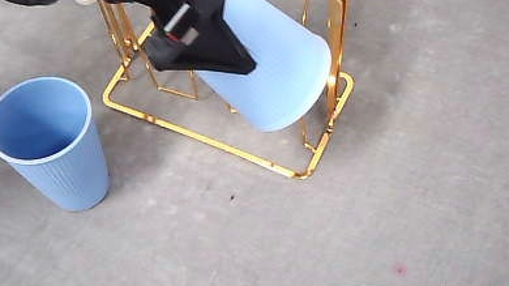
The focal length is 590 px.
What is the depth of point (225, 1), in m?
0.38
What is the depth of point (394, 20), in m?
0.62
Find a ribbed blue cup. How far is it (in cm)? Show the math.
Position in the image: (41, 131)
Edges: (6, 93), (107, 180)
Apparent size = √((107 − 6)² + (180 − 93)²) = 133 px
Physical size ≈ 11.0 cm
Depth = focal length × physical size / apparent size = 590 × 11.0 / 133 = 48.8 cm
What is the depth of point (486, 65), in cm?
58.1
